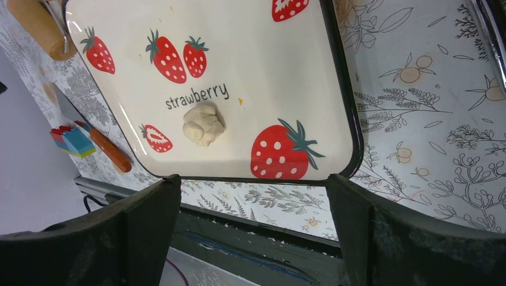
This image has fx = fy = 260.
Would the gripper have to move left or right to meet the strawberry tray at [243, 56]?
Should be left.
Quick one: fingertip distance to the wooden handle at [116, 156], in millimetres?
Estimated at 406 millimetres.
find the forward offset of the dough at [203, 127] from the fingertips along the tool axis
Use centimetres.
That'd be 10.7 centimetres.
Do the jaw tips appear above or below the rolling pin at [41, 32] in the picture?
In the picture, the jaw tips are below the rolling pin at [41, 32].
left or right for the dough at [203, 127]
For the dough at [203, 127], it's left.
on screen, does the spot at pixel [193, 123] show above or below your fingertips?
In the photo, the spot at pixel [193, 123] is above the fingertips.
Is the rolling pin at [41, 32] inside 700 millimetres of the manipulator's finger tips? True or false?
true
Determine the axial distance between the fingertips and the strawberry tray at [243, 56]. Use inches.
It's 5.1 inches.
